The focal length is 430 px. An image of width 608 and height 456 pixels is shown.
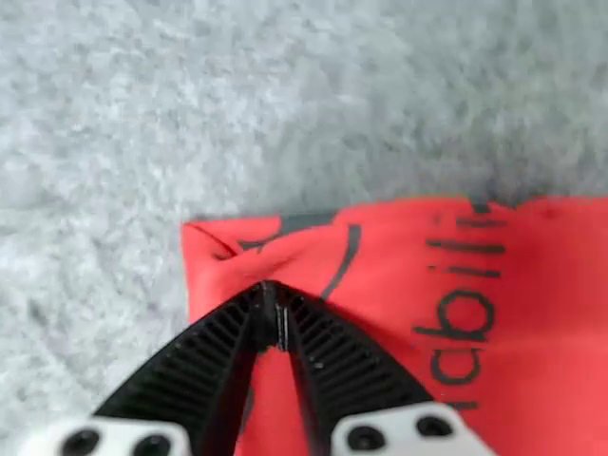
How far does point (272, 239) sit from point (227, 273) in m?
0.016

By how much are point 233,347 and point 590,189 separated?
110 mm

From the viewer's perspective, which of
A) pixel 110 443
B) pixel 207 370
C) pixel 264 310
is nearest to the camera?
pixel 110 443

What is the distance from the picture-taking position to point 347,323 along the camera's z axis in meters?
0.107

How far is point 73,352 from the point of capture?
13.9 centimetres

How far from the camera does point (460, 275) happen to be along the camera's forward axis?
4.82 inches

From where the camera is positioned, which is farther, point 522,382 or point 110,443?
point 522,382

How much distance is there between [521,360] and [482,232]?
0.129 feet

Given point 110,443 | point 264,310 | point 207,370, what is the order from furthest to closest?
point 264,310, point 207,370, point 110,443

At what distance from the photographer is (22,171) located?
0.127 m

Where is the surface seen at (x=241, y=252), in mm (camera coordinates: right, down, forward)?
(-15, 9, 123)

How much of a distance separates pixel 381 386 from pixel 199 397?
3.6 cm

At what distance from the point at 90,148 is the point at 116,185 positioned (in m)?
0.013

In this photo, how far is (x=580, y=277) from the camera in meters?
0.120

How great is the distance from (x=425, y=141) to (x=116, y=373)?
0.120 meters

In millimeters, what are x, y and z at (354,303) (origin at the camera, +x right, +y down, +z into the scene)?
(18, 24, 125)

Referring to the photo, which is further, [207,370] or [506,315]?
[506,315]

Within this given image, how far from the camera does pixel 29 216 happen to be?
0.128 m

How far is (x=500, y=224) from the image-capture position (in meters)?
0.123

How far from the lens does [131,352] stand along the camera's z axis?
0.457 ft

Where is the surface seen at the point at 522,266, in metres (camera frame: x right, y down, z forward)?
(0.064, 0.012, 0.122)

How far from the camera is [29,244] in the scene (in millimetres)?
130
